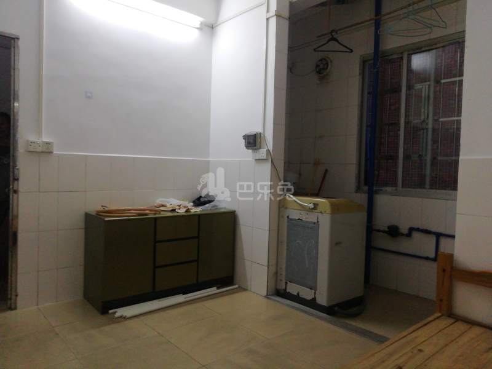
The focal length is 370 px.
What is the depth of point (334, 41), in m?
3.708
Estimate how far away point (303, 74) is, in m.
4.321
